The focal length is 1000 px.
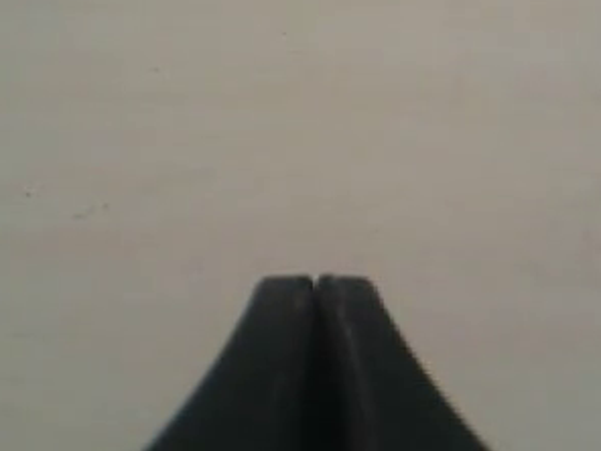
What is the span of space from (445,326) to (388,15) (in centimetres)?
20.1

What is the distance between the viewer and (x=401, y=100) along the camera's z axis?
445 mm

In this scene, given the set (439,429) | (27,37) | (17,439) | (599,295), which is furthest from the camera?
(27,37)

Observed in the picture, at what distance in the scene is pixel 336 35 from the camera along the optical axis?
1.566ft

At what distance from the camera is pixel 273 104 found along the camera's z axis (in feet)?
1.42

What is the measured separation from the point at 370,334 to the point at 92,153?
31.2cm

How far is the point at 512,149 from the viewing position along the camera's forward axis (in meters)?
0.43

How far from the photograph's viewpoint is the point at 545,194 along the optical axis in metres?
0.41

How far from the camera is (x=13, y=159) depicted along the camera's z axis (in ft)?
1.28

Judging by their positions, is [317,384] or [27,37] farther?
[27,37]

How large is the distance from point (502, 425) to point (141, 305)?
0.407 feet

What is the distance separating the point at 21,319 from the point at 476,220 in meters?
0.17

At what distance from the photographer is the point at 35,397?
317mm

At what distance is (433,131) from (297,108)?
6.0 cm

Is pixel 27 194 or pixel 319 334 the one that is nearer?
pixel 319 334

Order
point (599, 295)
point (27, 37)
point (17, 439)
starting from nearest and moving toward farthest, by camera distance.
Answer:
point (17, 439)
point (599, 295)
point (27, 37)

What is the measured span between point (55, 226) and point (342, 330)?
28.0 centimetres

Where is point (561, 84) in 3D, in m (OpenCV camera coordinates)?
(0.123, -0.066, 0.467)

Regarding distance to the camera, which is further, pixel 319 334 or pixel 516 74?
pixel 516 74

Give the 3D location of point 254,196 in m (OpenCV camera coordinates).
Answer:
(-0.018, -0.011, 0.389)

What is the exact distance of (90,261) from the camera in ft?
1.17

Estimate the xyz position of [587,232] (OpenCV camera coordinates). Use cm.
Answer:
(11.2, 0.3, 39.3)

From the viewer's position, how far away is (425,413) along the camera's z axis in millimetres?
88
